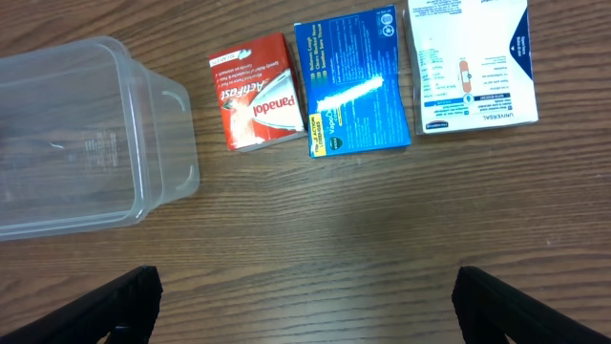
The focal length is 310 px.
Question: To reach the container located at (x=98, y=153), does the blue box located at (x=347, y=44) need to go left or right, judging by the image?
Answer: left

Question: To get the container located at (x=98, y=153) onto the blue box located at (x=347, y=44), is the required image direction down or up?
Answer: up

